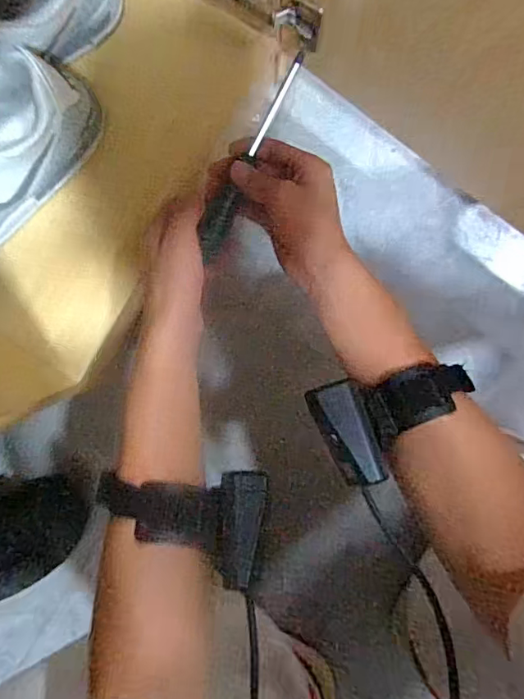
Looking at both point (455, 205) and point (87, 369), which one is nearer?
point (87, 369)

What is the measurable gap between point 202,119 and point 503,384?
0.433 m

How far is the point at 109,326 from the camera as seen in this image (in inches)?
19.75

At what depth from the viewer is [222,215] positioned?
0.417m

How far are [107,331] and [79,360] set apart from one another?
40 millimetres

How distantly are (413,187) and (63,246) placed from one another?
381mm

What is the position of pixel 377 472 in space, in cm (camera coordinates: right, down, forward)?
(7.5, 8.0, 36.0)

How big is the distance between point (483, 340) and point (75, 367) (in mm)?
442

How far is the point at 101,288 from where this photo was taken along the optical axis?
1.628 ft

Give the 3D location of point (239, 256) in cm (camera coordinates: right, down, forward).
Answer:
(-2.6, -10.7, 57.2)

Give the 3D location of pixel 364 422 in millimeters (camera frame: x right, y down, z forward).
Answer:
(69, 48, 366)

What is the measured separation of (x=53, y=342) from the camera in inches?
19.39

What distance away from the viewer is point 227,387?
0.604 meters

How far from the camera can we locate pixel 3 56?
391mm

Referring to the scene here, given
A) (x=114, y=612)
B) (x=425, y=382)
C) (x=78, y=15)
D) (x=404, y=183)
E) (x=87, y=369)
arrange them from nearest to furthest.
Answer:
(x=114, y=612) < (x=425, y=382) < (x=78, y=15) < (x=87, y=369) < (x=404, y=183)

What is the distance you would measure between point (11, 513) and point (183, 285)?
0.412m

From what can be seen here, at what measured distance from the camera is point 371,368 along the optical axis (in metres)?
0.380

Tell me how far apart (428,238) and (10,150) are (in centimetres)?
43.7

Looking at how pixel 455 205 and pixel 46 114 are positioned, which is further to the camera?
pixel 455 205

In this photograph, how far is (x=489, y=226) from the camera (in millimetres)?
584

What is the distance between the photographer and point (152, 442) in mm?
345

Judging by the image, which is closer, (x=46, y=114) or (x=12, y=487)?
(x=46, y=114)

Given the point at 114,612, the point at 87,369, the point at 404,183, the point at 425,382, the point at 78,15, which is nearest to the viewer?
the point at 114,612
